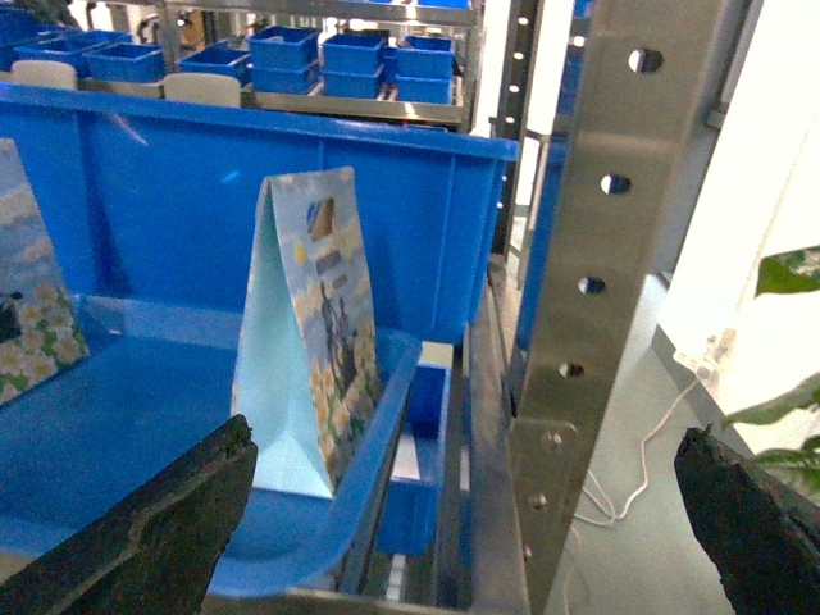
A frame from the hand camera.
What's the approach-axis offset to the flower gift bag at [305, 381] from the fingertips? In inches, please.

4.8 inches

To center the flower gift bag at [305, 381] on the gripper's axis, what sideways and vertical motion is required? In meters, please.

0.066 meters to the left and 0.080 meters down

